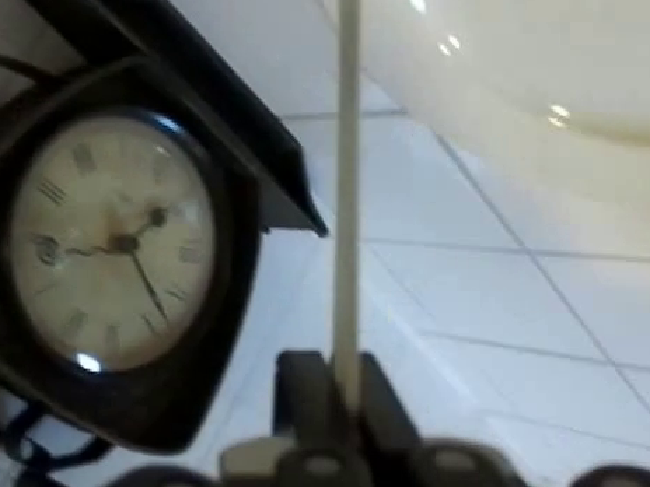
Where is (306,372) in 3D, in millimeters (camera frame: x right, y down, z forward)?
(-3, 20, 159)

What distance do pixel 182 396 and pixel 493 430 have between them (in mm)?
357

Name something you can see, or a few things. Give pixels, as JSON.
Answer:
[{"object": "thin spoon handle", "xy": [346, 149]}]

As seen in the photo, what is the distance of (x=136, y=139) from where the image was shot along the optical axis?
1.641 feet

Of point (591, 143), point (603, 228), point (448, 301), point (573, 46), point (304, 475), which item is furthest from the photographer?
point (448, 301)

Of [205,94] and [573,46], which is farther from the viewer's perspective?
[205,94]

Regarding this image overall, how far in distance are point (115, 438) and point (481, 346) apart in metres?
0.289

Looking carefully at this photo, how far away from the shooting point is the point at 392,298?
68.7 centimetres

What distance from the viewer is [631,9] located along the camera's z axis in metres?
0.360

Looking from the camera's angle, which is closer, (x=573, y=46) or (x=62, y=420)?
(x=573, y=46)

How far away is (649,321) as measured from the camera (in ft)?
1.847

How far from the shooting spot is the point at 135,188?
1.643 ft

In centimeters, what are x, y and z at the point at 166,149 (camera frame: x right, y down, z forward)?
(-8.0, -4.7, 51.2)

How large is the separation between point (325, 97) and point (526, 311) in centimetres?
19.1

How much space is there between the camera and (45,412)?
0.474m

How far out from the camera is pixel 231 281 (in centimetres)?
53.9

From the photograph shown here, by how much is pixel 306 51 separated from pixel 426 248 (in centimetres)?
16.4

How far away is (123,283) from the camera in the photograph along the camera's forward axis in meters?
0.498
